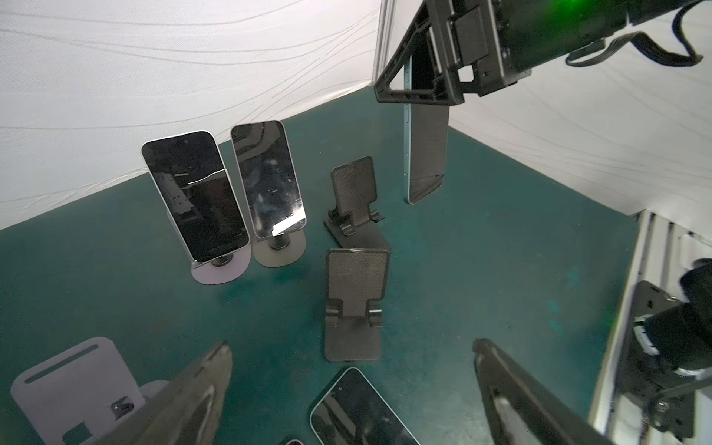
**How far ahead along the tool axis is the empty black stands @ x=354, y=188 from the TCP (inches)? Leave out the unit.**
11

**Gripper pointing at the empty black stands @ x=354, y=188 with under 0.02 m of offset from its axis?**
No

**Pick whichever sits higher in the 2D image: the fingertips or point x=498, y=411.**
The fingertips

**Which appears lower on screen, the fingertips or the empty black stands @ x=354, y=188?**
The fingertips

